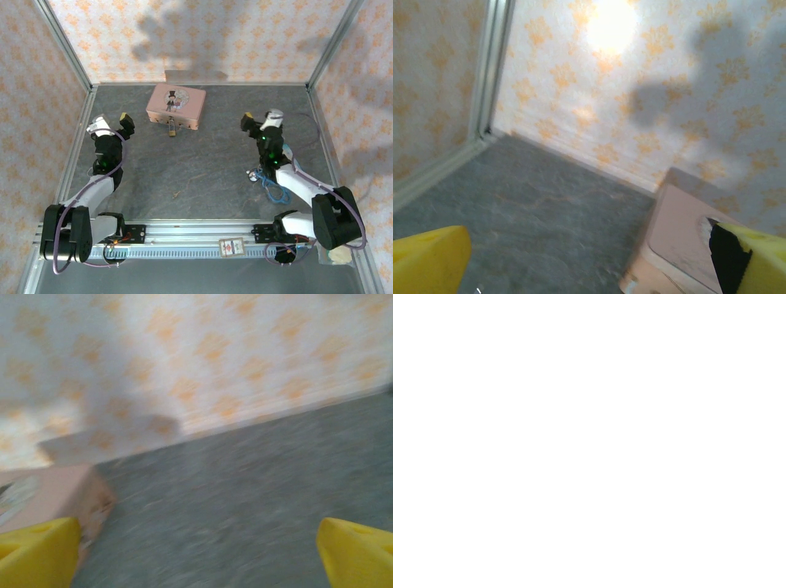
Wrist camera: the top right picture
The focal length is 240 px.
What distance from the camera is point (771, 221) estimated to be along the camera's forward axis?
517 millimetres

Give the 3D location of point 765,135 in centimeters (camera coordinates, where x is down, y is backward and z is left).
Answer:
(-2.4, -45.2, -33.8)

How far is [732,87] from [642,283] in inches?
14.38

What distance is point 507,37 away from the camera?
47.9 centimetres

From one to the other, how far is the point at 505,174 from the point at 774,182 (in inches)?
20.72

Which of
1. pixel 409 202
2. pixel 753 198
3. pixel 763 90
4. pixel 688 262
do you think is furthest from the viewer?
pixel 753 198

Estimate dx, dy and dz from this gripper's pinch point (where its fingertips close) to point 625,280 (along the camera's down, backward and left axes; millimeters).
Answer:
(137, -215, -49)

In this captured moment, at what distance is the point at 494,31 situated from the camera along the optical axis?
454 millimetres

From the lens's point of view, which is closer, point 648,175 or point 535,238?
point 535,238

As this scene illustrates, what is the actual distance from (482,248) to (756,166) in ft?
1.674

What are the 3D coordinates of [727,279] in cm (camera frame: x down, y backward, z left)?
(4.5, -8.2, -4.9)

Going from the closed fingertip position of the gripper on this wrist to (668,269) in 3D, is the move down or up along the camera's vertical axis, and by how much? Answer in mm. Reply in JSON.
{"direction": "down", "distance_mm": 101}

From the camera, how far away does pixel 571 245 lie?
1.143 feet

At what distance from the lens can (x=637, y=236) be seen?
0.407 metres

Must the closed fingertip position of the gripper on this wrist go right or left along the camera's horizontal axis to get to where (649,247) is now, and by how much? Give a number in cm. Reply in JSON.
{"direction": "right", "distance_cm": 7.1}

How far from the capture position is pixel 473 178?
39.2 centimetres

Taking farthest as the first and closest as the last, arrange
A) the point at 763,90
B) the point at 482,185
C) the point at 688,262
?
the point at 763,90 → the point at 482,185 → the point at 688,262

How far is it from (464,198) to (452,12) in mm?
283

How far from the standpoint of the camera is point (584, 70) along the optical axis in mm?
477

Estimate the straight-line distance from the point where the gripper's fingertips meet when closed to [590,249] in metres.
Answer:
0.283

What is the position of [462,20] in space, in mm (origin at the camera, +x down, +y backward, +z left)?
(-208, -390, 202)

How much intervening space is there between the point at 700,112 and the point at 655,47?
15.1 cm

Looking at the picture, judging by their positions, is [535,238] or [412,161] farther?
[412,161]

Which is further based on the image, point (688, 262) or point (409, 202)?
point (409, 202)

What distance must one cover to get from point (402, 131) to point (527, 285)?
0.296 m

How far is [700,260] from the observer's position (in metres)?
0.286

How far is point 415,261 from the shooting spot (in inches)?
2.67
